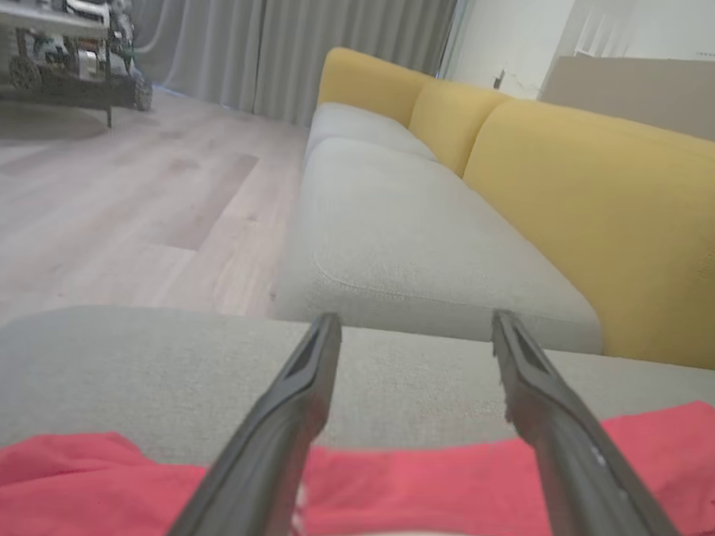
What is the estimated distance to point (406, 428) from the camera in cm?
28.9

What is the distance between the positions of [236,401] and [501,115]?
129.5 centimetres

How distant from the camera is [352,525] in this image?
196 millimetres

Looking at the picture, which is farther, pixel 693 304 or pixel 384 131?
pixel 384 131

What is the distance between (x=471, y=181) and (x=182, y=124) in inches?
69.66

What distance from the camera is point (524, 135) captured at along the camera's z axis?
1.089 meters

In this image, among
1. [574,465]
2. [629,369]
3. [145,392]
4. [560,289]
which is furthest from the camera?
[560,289]

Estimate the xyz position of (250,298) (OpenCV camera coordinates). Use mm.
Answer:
(-270, 78, 1036)

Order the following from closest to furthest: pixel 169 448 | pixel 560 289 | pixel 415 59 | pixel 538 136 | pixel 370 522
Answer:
pixel 370 522 < pixel 169 448 < pixel 560 289 < pixel 538 136 < pixel 415 59

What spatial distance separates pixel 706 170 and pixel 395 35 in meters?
2.992

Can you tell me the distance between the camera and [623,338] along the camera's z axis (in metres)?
0.632

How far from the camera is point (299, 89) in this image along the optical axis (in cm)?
316.6

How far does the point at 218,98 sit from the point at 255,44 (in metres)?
0.508

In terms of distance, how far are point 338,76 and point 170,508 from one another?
2556 mm

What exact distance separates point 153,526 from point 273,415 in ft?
0.545

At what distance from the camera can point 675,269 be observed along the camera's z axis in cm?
55.7

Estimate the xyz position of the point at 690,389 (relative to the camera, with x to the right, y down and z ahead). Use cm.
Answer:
(40.3, 15.0, 42.0)

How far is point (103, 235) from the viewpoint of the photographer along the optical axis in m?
1.139

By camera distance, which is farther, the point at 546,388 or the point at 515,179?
the point at 515,179

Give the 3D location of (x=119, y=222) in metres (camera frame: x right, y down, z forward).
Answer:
(-0.691, -0.134, 1.219)

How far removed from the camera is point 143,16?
2.867 meters

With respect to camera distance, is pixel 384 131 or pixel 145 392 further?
pixel 384 131

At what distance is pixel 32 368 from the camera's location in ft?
0.959
